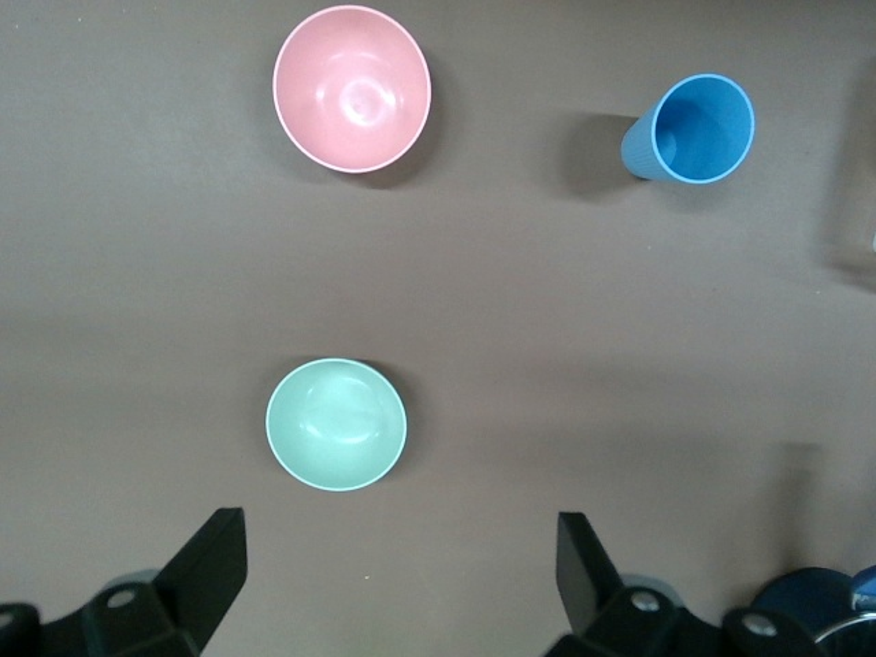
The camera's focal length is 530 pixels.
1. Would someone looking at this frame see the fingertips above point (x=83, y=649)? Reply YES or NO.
YES.
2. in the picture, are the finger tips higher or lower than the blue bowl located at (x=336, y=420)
Lower.
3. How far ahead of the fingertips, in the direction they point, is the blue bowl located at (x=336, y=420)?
0.381 meters.
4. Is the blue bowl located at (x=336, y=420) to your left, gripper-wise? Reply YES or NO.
YES.
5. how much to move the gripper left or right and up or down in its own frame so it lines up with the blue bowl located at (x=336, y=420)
Left 0.095 meters and down 0.078 meters.
